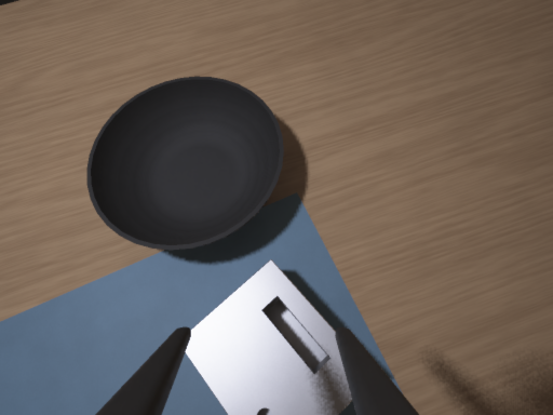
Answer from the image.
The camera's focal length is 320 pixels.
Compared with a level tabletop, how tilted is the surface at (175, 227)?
Around 35°.
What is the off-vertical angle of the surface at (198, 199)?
Around 90°.
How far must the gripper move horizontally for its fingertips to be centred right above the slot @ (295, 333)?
Around 0.4 in.
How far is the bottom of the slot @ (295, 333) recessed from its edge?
Around 1.0 in.
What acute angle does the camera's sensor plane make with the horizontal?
Around 22°.
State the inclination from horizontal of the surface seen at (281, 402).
Around 0°.
